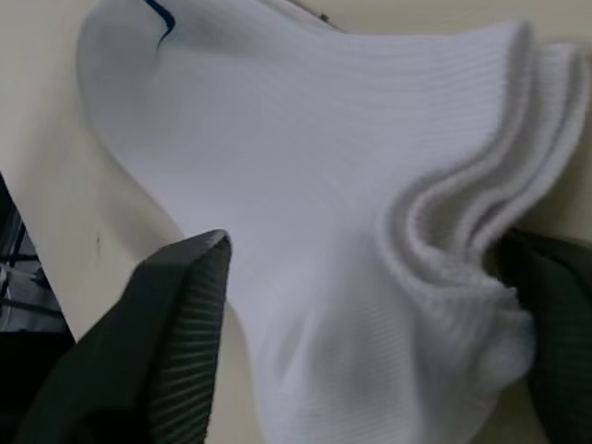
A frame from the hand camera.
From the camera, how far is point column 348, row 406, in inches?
3.9in.

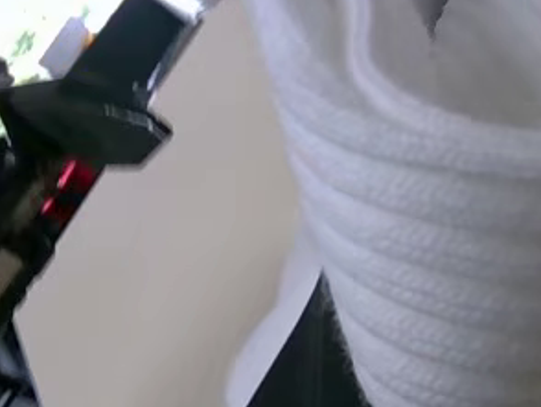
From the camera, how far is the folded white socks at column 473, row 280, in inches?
2.1in.

